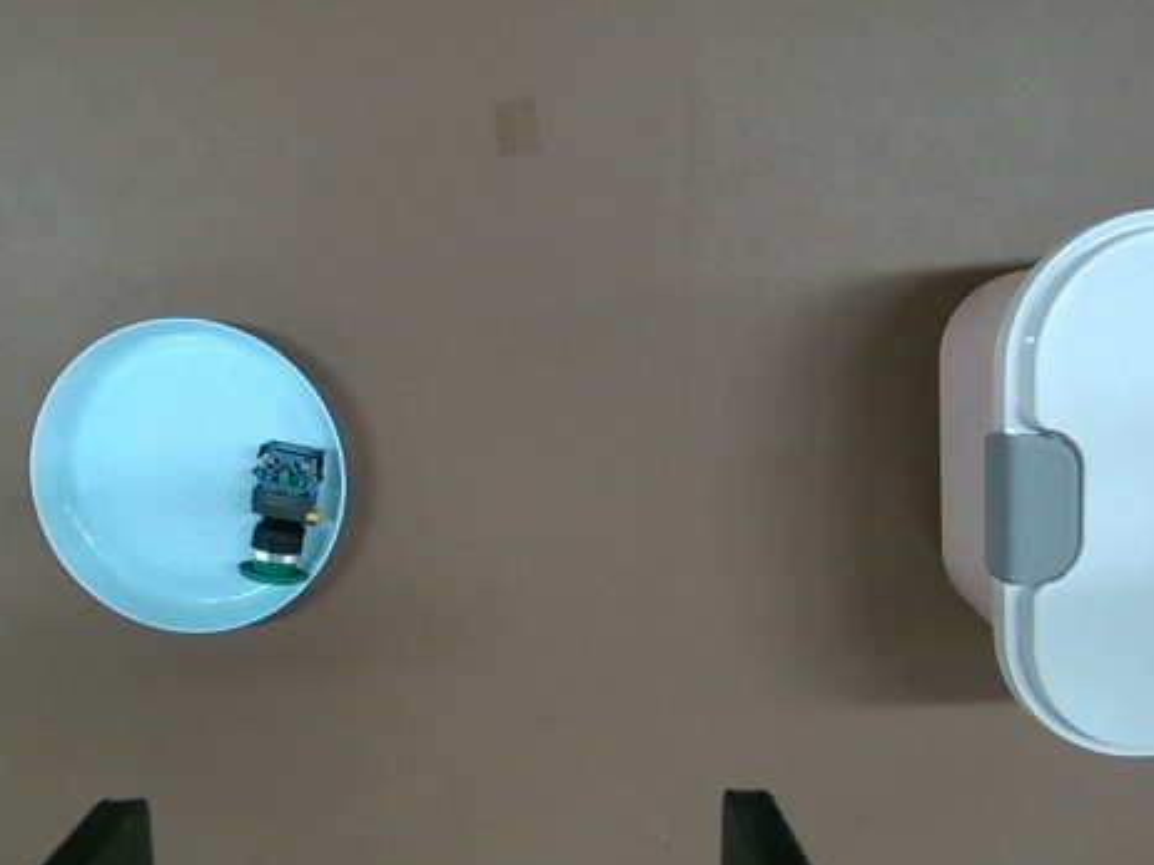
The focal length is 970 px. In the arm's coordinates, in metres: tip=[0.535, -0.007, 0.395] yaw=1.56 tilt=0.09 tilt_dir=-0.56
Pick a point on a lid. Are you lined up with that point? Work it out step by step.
Lid: pixel (1140, 509)
Where the gripper would land: (519, 440)
Gap right in the image ≈ 0.264 m
Gap up in the image ≈ -0.007 m
Image right, in the arm's axes = (cos(yaw), sin(yaw)) = (cos(1.56), sin(1.56)) = (0.011, 1.000)
Image up, in the arm's axes = (-sin(yaw), cos(yaw)) = (-1.000, 0.011)
Move = gap right × image right + gap up × image up = 0.264 × (0.011, 1.000) + (-0.007) × (-1.000, 0.011) = (0.010, 0.264) m
New position = tip + move = (0.535, -0.007) + (0.010, 0.264) = (0.545, 0.257) m
Distance to move = √(0.010² + 0.264²) = 0.264 m
Lined up (within 0.02 m)? 0.264 ≥ 0.02, so no
